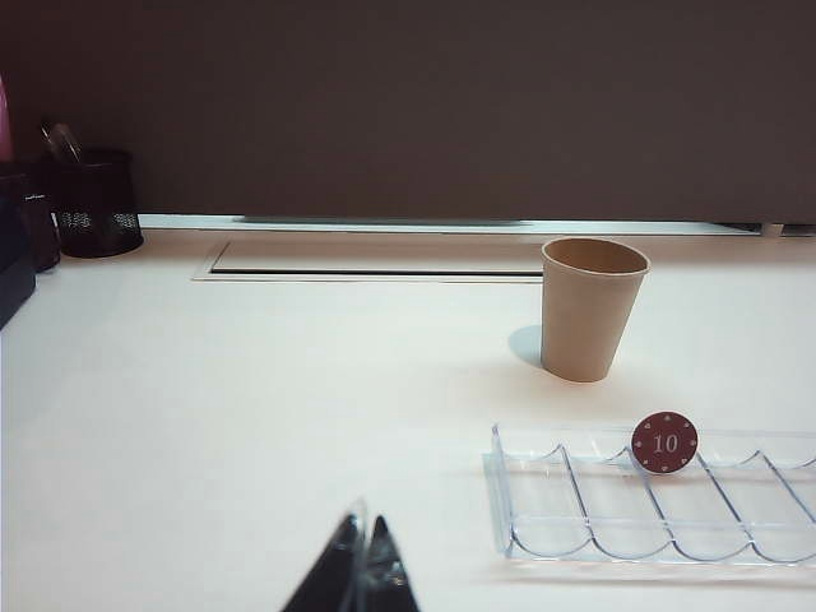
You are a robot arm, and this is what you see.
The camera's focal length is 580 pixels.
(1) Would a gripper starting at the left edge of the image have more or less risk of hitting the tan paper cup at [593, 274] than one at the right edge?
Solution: less
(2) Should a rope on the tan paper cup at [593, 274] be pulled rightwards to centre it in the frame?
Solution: no
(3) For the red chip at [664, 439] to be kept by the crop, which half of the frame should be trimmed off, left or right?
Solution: left
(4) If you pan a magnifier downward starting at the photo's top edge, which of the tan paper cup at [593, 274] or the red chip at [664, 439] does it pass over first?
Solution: the tan paper cup
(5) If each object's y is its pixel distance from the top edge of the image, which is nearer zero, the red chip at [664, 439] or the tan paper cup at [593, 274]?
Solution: the tan paper cup
